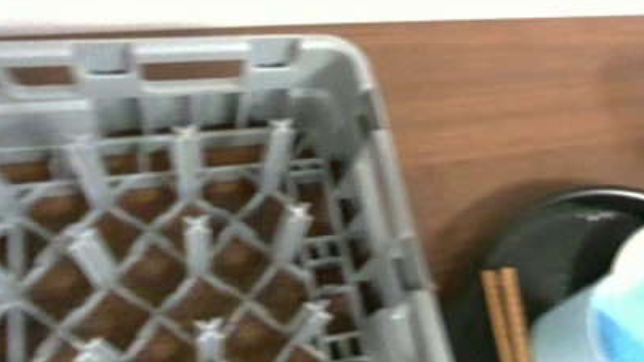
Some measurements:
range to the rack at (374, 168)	302 millimeters
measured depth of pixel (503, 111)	464 millimeters
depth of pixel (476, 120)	453 millimeters
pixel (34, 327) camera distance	306 millimeters
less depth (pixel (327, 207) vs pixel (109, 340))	pixel (109, 340)
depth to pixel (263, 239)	359 millimeters
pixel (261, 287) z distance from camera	338 millimeters
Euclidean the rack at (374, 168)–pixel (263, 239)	102 millimeters
